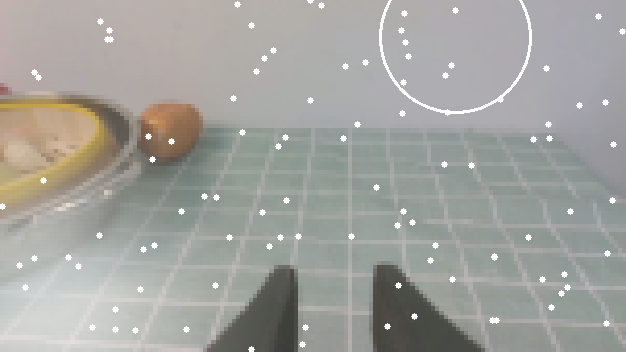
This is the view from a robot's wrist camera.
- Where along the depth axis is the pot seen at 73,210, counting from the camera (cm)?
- Approximately 33.9 centimeters.
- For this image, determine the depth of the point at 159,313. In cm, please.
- Approximately 33.6 centimeters.
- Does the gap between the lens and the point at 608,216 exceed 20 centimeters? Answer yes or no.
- Yes.
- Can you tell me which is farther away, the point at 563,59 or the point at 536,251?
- The point at 563,59.
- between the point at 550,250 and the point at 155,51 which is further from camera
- The point at 155,51.
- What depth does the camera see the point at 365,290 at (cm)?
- Approximately 35.3 centimeters.
